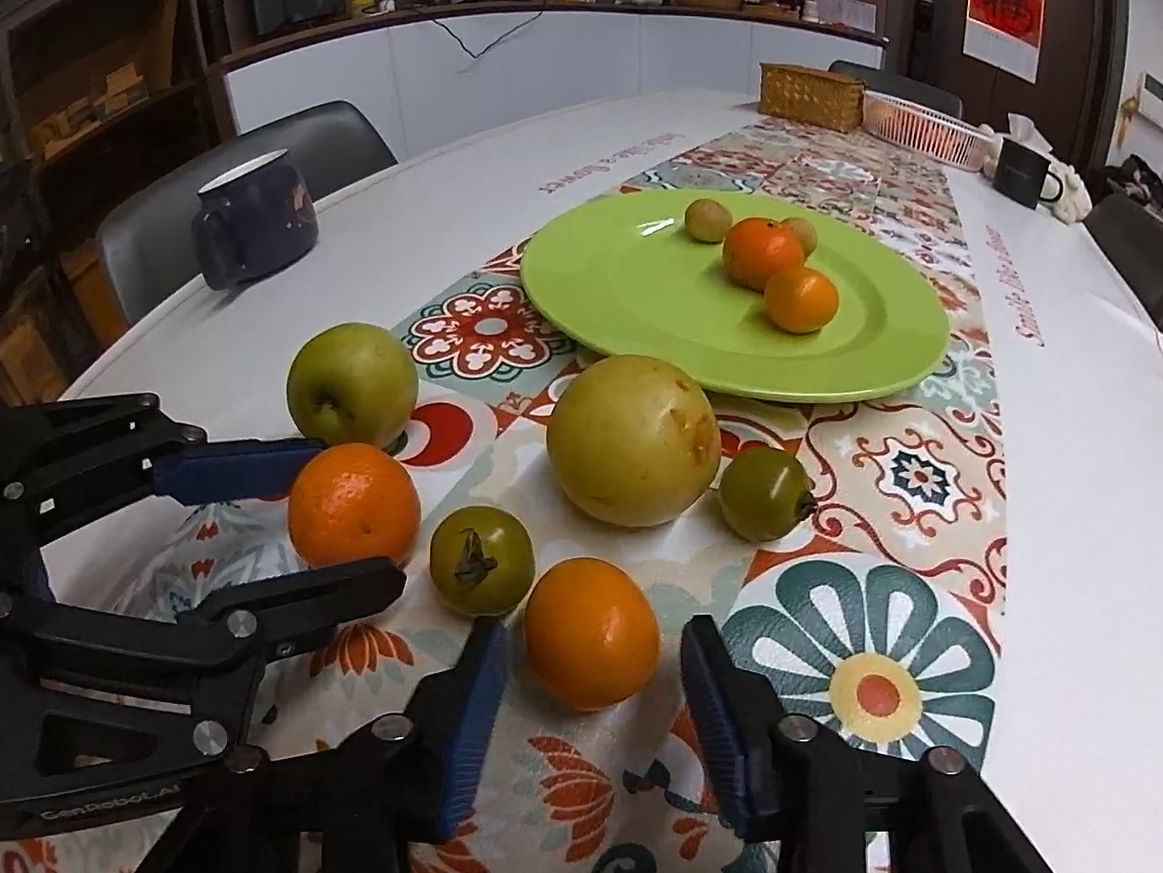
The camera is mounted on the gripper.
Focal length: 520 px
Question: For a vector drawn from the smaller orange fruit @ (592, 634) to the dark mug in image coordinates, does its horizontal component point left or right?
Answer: left

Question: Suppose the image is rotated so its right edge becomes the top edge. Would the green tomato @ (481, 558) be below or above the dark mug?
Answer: above

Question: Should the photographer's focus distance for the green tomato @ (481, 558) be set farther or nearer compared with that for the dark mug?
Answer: nearer

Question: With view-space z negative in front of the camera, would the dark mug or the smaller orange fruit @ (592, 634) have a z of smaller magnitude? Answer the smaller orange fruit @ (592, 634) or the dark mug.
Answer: the smaller orange fruit

